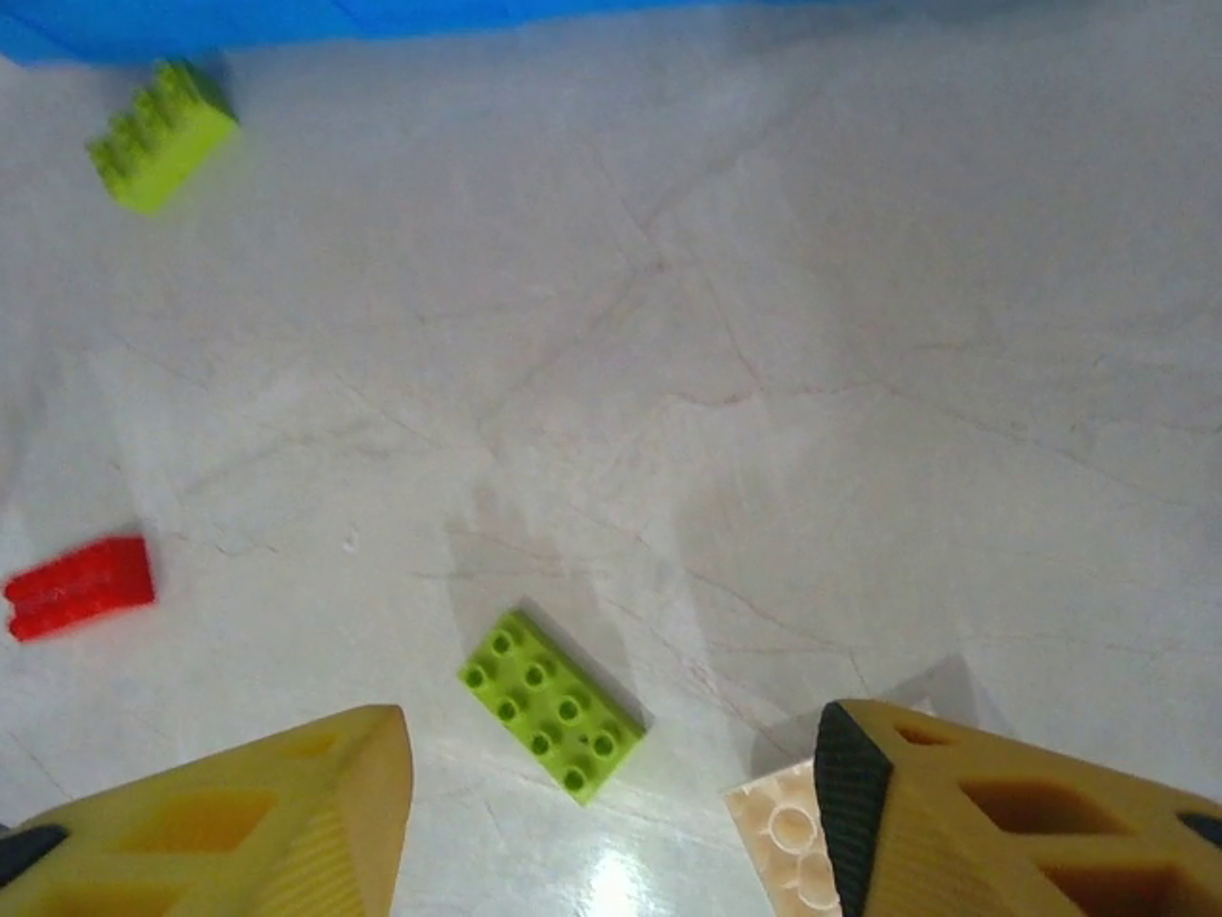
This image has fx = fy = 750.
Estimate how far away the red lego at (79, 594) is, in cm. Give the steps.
Physical size ≈ 3.1 cm
Endpoints: (67, 553), (88, 621)
Size in pixels = √((88 − 67)² + (621 − 553)²) = 71 px
Distance = focal length × physical size ÷ size in pixels = 750 × 3.1 ÷ 71 = 32.7 cm
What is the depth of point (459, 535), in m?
0.281
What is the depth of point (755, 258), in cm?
25.2
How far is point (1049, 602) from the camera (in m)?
0.216
